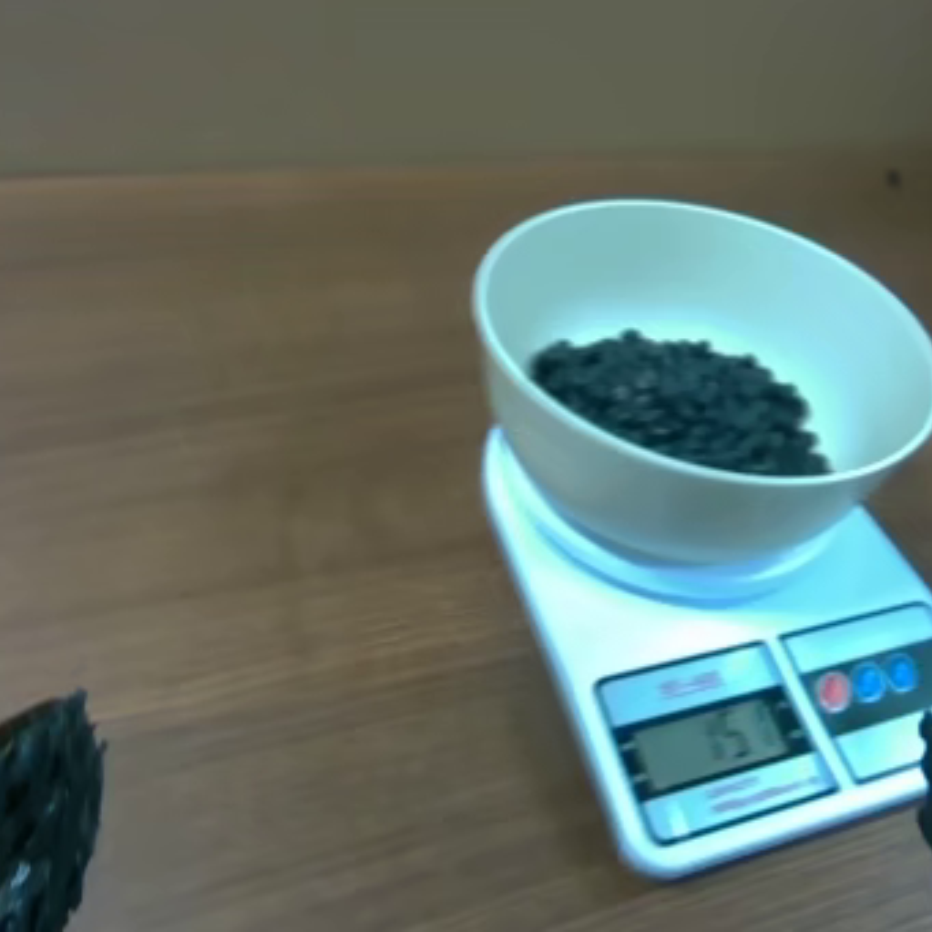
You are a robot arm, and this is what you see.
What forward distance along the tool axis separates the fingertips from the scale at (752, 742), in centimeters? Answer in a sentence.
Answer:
The scale at (752, 742) lies ahead of the gripper tips, along the gripper axis, by 14.5 centimeters.
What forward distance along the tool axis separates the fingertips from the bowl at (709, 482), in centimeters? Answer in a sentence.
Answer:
The bowl at (709, 482) lies ahead of the gripper tips, along the gripper axis, by 15.2 centimeters.
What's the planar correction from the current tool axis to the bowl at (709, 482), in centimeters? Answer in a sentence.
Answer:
In gripper coordinates, pointing the fingers straight at the bowl at (709, 482) calls for a shift of 5.0 centimeters right and 5.0 centimeters down.
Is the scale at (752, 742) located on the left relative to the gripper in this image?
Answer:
nope
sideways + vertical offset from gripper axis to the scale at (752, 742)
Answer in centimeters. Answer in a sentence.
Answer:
To line the gripper up with the scale at (752, 742) in its own frame, it should move 7.1 centimeters right and 14.2 centimeters down.
